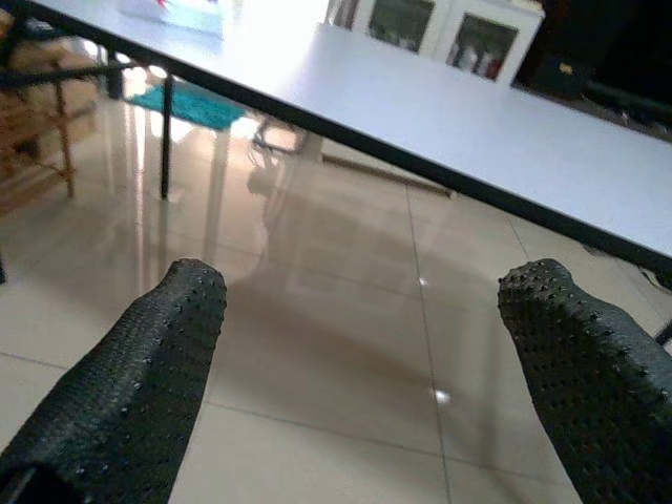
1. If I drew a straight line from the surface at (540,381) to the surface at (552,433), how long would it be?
1.0cm
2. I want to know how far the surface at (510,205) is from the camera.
46.3cm
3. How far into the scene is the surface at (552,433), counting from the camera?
8.4cm
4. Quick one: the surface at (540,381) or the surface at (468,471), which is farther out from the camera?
the surface at (468,471)
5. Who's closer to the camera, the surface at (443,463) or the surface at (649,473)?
the surface at (649,473)
